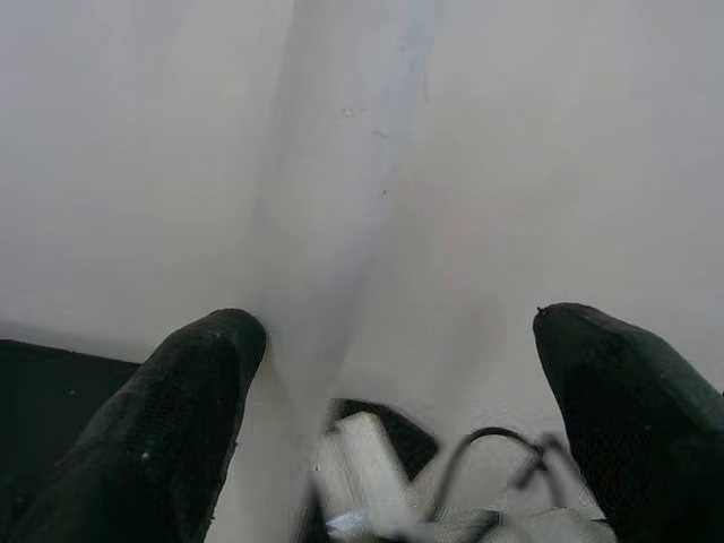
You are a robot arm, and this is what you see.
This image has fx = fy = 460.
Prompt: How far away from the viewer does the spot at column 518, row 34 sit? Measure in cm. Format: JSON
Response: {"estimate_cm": 37}

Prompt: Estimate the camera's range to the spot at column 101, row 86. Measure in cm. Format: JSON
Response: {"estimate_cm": 39}

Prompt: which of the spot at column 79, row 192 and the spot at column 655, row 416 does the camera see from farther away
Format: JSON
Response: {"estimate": "spot at column 79, row 192"}

